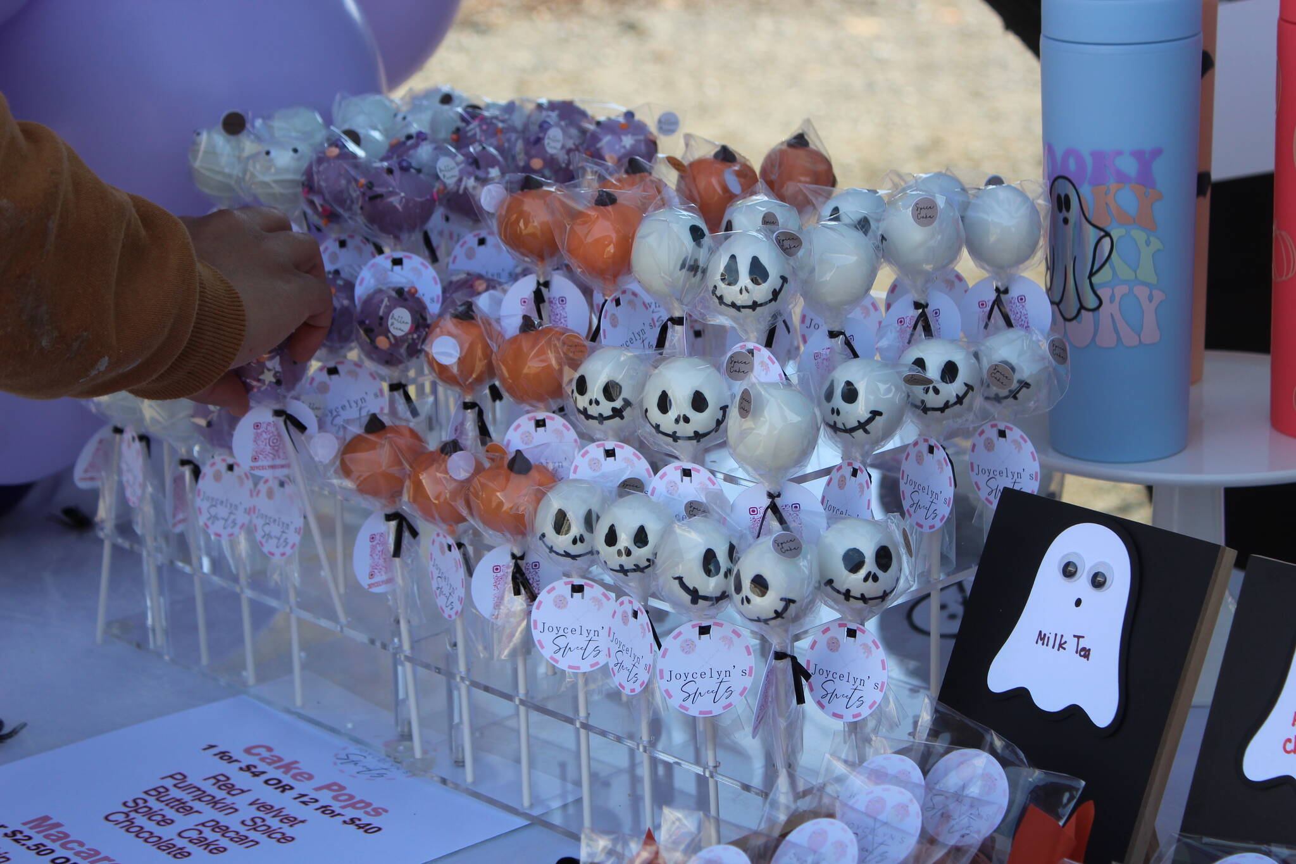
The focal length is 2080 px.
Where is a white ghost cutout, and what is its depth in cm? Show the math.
Location: (1072, 626)
Endpoints: (1051, 709), (1098, 525)
Size in the image = sqrt((1098 - 1051)**2 + (709 - 525)**2) = 190 px
True size ~ 8.1 cm
Depth = focal length * true size / size in the image = 2080 * 8.1 / 190 = 88.7 cm
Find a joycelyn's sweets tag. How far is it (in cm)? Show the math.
Location: (705, 667)
Endpoints: (665, 695), (747, 637)
Size in the image = sqrt((747 - 665)**2 + (695 - 637)**2) = 100 px
True size ~ 4.4 cm
Depth = focal length * true size / size in the image = 2080 * 4.4 / 100 = 91.5 cm
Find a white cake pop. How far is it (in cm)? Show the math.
Location: (772, 430)
Endpoints: (767, 487), (776, 383)
Size in the image = sqrt((776 - 767)**2 + (487 - 383)**2) = 104 px
True size ~ 4.5 cm
Depth = focal length * true size / size in the image = 2080 * 4.5 / 104 = 90.0 cm
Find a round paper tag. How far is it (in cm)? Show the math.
Location: (847, 671)
Endpoints: (839, 621), (853, 721)
Size in the image = sqrt((853 - 839)**2 + (721 - 621)**2) = 101 px
True size ~ 4.5 cm
Depth = focal length * true size / size in the image = 2080 * 4.5 / 101 = 92.7 cm
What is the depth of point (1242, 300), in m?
1.426
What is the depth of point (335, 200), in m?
1.192
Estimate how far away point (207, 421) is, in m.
1.162
